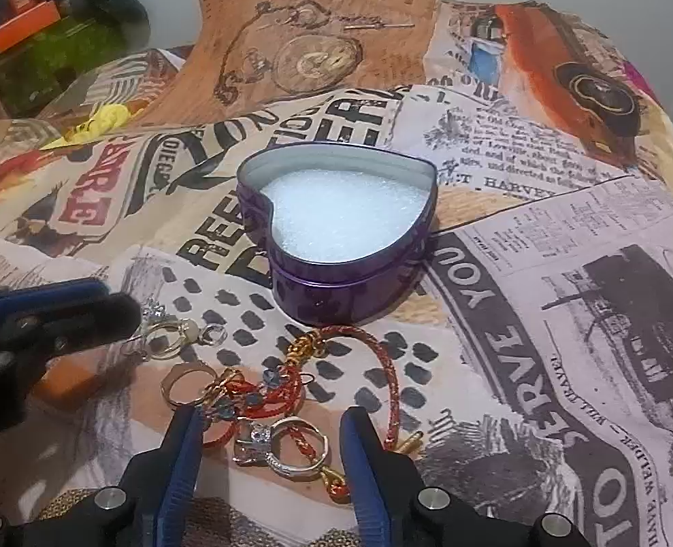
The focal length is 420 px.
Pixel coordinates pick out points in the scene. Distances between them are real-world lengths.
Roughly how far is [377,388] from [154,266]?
12.1 cm

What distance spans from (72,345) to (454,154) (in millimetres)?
243

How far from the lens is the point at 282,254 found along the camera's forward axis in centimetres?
16.3

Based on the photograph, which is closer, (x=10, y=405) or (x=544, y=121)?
(x=10, y=405)

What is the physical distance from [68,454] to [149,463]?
59 mm

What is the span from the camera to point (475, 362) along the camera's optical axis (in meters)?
0.158

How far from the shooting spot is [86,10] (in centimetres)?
116.2

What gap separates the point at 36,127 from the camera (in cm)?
77.6

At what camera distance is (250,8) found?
563 millimetres

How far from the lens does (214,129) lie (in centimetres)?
33.2

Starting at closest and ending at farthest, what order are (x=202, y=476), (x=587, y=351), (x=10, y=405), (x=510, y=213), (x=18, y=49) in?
1. (x=10, y=405)
2. (x=202, y=476)
3. (x=587, y=351)
4. (x=510, y=213)
5. (x=18, y=49)

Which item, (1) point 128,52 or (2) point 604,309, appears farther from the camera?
(1) point 128,52

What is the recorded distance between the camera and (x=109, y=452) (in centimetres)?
11.3

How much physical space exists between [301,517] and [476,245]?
15.5 centimetres

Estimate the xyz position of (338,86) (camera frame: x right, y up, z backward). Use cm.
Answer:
(1.0, 23.5, -49.3)

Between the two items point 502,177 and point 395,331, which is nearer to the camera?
point 395,331

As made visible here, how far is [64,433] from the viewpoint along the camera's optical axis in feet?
0.387

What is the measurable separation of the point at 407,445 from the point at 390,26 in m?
0.581

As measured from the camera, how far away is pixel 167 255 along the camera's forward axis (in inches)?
7.80

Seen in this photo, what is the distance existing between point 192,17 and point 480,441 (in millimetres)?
1732

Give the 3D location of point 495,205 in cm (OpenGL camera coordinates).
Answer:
(9.3, 4.1, -23.1)

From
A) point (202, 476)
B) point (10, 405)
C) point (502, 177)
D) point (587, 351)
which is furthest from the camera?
point (502, 177)

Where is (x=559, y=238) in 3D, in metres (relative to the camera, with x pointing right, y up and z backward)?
(0.124, 0.022, -0.209)
